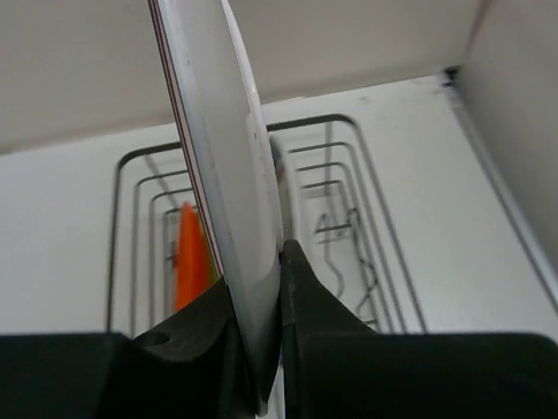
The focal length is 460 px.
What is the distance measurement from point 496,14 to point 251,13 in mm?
301

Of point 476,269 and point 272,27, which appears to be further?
point 272,27

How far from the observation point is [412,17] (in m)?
0.570

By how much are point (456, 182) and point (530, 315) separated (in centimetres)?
17.0

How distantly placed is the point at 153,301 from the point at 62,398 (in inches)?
19.40

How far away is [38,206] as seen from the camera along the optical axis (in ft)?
1.920

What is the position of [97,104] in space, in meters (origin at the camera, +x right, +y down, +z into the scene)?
(-0.243, -0.141, 0.606)

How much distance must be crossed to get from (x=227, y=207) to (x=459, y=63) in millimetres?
656

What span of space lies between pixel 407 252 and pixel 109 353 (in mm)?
492

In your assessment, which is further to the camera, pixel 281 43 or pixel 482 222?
pixel 281 43

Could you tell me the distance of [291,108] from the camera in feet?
2.068

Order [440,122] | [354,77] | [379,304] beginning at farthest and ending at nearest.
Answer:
[354,77]
[440,122]
[379,304]

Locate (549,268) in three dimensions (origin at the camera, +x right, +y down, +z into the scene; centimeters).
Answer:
(29.3, 6.4, 48.4)

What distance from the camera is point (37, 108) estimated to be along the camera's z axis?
0.596 metres

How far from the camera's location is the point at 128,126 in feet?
2.113

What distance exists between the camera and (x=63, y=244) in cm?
55.2

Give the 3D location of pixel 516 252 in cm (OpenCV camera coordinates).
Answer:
(25.7, 4.7, 48.6)

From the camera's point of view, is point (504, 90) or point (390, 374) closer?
point (390, 374)

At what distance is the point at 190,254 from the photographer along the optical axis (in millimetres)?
371

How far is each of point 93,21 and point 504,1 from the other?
47.6cm

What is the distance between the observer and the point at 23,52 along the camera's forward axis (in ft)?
1.717

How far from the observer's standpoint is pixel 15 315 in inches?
20.07

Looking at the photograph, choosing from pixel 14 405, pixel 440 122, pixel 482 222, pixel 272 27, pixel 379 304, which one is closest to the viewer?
pixel 14 405
